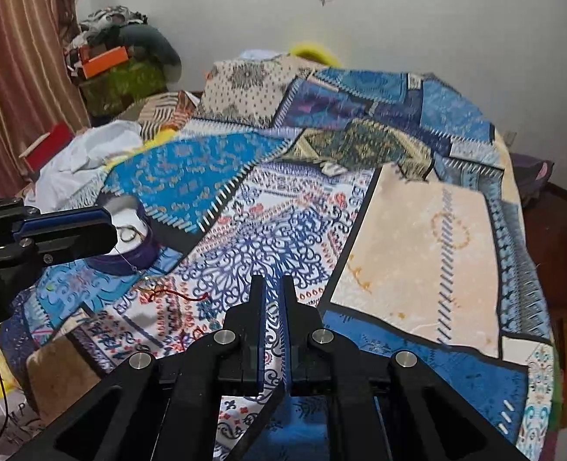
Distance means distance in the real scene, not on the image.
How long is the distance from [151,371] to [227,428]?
0.09 m

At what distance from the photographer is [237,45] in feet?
4.22

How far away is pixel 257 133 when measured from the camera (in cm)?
48.0

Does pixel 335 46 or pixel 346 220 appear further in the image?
pixel 335 46

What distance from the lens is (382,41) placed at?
104.6 cm

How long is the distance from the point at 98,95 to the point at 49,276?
5.235ft

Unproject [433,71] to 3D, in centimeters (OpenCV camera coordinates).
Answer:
(80.4, -81.2, 105.8)

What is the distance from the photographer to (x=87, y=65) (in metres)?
0.99

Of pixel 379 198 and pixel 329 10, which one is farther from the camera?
pixel 329 10

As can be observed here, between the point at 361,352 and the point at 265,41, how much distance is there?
5.219 feet

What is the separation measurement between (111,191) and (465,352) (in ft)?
1.53

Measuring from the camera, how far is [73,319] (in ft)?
0.68

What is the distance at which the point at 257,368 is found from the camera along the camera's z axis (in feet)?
0.23

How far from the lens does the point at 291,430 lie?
0.12m

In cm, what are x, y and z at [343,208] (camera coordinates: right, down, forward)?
(5.8, -2.1, 25.6)

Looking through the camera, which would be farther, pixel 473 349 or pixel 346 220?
pixel 346 220

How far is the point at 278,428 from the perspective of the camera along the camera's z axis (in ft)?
0.40

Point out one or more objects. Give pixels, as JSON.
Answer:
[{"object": "curtain", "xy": [1, 60]}, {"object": "thin chain", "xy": [135, 268]}]
